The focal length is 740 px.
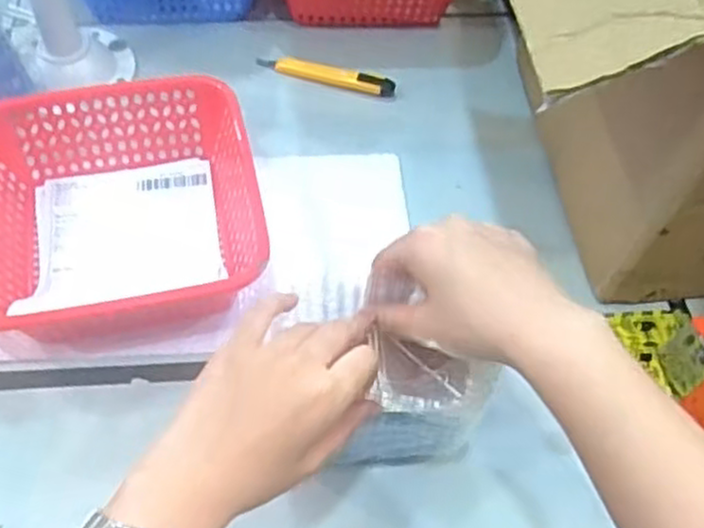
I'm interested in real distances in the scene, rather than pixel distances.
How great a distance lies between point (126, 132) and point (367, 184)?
0.736 ft

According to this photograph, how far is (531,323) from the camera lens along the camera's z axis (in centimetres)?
35.8

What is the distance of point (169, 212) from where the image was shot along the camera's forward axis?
656mm

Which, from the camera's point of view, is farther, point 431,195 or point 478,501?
point 431,195

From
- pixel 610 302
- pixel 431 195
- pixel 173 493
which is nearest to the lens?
pixel 173 493

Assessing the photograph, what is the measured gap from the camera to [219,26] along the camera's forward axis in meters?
0.816

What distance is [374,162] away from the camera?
0.713m

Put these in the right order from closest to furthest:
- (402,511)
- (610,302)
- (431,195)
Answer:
(402,511), (610,302), (431,195)

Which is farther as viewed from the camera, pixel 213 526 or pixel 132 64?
pixel 132 64

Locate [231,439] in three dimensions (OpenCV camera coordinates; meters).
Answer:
(-0.056, 0.082, 0.344)

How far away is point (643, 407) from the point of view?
1.087 ft

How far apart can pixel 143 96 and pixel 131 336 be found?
0.214 metres

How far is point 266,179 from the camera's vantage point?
69.3cm

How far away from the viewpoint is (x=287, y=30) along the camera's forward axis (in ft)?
2.670

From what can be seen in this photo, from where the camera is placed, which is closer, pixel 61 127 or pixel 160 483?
pixel 160 483

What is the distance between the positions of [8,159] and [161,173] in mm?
130

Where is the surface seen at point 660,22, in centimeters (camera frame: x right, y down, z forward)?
(16.8, -13.2, 41.3)

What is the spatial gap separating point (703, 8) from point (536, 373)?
0.710 feet

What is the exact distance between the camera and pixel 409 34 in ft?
2.725

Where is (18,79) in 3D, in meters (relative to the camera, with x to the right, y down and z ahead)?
(-0.314, -0.174, 0.689)

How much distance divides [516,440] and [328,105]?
1.244 ft

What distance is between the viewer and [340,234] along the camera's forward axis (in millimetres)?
663

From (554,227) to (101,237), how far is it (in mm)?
399
